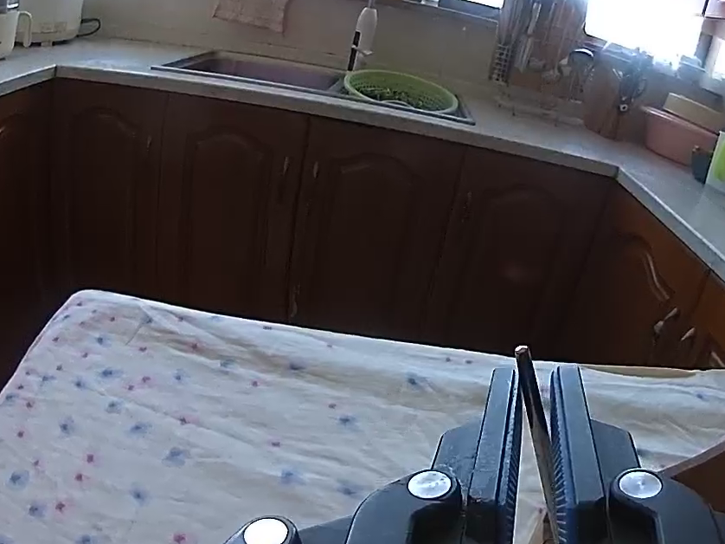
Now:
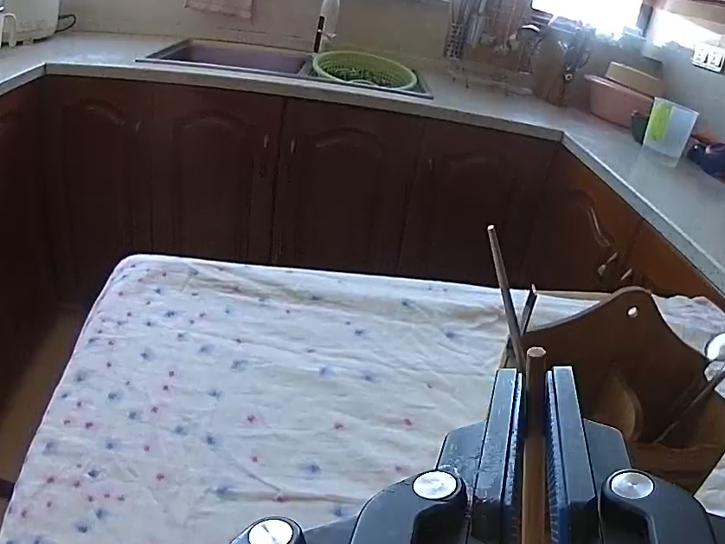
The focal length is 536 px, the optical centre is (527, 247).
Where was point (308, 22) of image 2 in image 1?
[343, 37]
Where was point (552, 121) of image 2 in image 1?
[605, 155]
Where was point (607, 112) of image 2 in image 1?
[665, 147]
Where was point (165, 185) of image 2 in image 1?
[177, 205]
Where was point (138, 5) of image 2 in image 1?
[165, 13]
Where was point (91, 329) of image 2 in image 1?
[13, 383]
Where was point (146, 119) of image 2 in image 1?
[158, 131]
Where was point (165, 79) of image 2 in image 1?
[181, 89]
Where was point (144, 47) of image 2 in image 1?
[166, 56]
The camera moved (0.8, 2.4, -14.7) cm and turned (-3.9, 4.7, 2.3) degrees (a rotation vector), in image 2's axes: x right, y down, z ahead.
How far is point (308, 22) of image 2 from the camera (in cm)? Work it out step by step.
Same point in image 1: (343, 37)
Lens distortion: too large to triangulate
Depth ~ 151.2 cm
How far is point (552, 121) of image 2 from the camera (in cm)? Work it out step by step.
Same point in image 1: (605, 155)
Lens distortion: small
With the camera's turn undone = (605, 155) rotated by (3.9, -4.7, -2.3) degrees = (557, 116)
Parallax in x = 557 - 552 = 5 px, too small to triangulate
Depth ~ 147.1 cm
